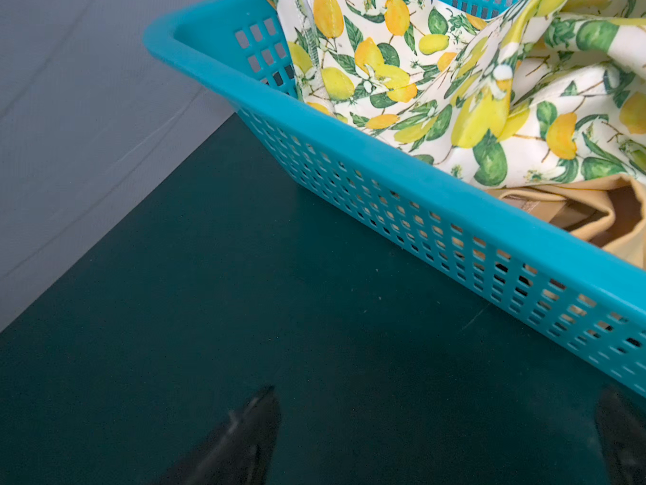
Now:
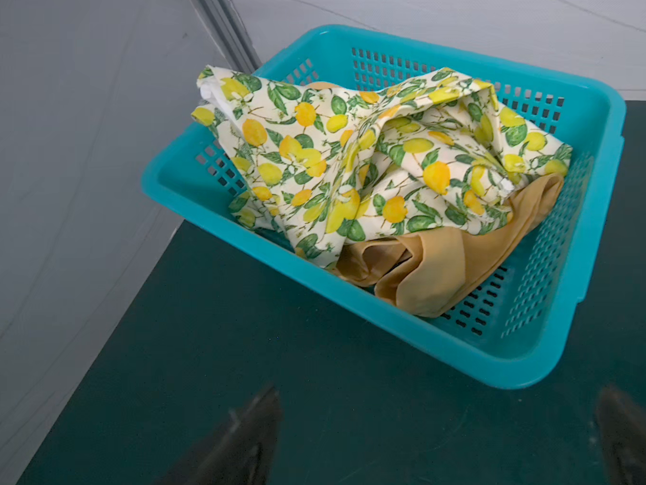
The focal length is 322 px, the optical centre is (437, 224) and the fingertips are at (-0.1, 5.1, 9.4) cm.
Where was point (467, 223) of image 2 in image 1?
out of view
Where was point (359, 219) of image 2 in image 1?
[504, 141]
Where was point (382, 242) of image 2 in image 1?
[529, 192]
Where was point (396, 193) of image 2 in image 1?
[574, 106]
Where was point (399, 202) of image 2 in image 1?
[569, 128]
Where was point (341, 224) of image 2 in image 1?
[481, 139]
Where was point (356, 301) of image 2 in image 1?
[560, 249]
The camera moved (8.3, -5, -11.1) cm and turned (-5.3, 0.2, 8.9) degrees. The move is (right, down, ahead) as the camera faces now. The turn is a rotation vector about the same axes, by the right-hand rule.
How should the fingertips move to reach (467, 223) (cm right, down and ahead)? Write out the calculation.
Same point in image 1: out of view, so can't triangulate
Estimated depth ≈ 27.6 cm
Right of the camera = (x - centre x) * depth / focal length = (467 - 437) * 27.6 / 322 = 2.6 cm
Down from the camera = (y - centre y) * depth / focal length = (223 - 224) * 27.6 / 322 = -0.1 cm
From the fingertips = (right, down, depth) - fingertips = (2.6, -0.1, 27.6) - (-0.1, 5.1, 9.4) = (2.7, -5.2, 18.2) cm
Would the fingertips close on that exact spot? no
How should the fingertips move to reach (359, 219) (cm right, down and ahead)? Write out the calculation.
Same point in image 1: (504, 141)
Lens distortion: small
Without the rotation = (504, 141) rotated by (5.3, -0.2, -8.9) degrees = (488, 99)
Disparity in x = 488 - 359 = 129 px
Pixels from centre = 488 - 437 = 51 px
Depth = (focal length * move right - pixels from centre * move ahead) / disparity = (322 * 8.3 - 51 * (-11.1)) / 129 = (2672.6 - (-566.1)) / 129 = 3238.7 / 129 = 25.1 cm
Right of the camera = (x - centre x) * depth / focal length = (359 - 437) * 25.1 / 322 = -6.1 cm
Down from the camera = (y - centre y) * depth / focal length = (219 - 224) * 25.1 / 322 = -0.4 cm
From the fingertips = (right, down, depth) - fingertips = (-6.1, -0.4, 25.1) - (-0.1, 5.1, 9.4) = (-6.0, -5.5, 15.7) cm
Would the fingertips close on that exact spot? no
